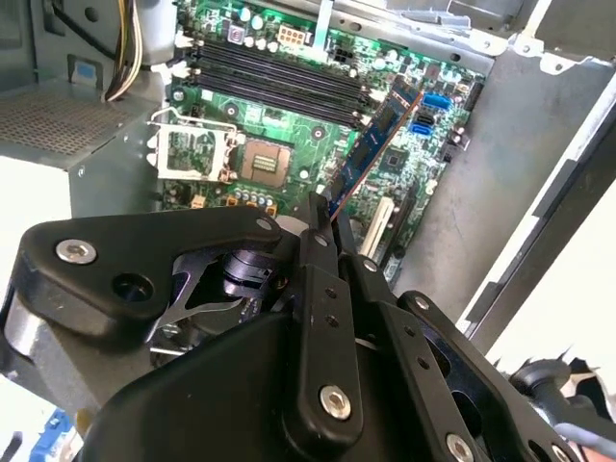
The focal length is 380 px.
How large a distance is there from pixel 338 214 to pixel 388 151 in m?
0.203

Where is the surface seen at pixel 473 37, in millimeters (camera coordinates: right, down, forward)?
(72, -84, 164)

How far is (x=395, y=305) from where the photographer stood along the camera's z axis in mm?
109

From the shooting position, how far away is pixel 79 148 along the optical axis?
217mm

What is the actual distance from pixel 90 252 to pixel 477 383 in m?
0.091

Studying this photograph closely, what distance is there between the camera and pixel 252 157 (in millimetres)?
334

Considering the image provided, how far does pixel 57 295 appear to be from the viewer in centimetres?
6.4

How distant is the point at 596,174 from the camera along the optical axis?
0.182 meters

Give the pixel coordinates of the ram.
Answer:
[380,144]

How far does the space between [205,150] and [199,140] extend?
0.034ft

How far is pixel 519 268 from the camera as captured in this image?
212mm

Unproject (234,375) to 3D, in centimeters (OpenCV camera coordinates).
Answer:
(-1.3, 2.6, 6.7)

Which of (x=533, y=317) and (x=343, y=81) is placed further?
(x=533, y=317)

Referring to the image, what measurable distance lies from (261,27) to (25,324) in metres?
0.268

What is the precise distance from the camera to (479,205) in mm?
288

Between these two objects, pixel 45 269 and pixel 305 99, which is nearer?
pixel 45 269

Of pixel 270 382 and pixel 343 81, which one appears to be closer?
pixel 270 382

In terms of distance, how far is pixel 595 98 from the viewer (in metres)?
0.200
